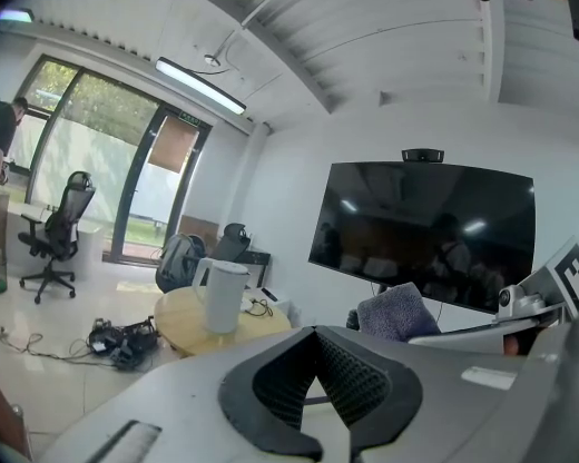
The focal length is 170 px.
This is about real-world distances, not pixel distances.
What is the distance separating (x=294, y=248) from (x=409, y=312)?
1.65 m

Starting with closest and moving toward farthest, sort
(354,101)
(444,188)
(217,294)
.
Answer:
(217,294) < (444,188) < (354,101)

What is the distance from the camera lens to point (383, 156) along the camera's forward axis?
128.8 centimetres

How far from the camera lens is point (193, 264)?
1203 mm

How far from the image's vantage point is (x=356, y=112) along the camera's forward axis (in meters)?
1.57

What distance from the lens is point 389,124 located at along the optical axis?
1290mm

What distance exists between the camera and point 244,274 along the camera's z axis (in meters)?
0.59

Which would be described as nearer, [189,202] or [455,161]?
[455,161]

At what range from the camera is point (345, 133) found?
161.6 centimetres

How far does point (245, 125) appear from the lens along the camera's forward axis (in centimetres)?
261.2

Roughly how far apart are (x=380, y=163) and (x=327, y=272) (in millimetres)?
979

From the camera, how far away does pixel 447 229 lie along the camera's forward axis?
0.59 metres

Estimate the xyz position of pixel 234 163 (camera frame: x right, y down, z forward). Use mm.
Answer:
(-955, -1171, 2743)

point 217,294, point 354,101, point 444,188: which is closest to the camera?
point 217,294

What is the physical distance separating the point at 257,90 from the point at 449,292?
2.79 metres

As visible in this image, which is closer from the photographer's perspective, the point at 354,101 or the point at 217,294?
the point at 217,294

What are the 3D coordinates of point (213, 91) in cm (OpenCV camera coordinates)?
(-87.4, -153.9, 149.5)

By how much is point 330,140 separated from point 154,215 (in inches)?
107.14

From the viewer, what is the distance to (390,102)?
1.30m

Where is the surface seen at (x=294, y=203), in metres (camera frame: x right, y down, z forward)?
(0.054, -0.323, 1.895)

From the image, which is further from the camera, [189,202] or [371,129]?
[189,202]

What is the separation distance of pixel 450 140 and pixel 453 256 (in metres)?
1.06

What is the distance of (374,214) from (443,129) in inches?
43.53
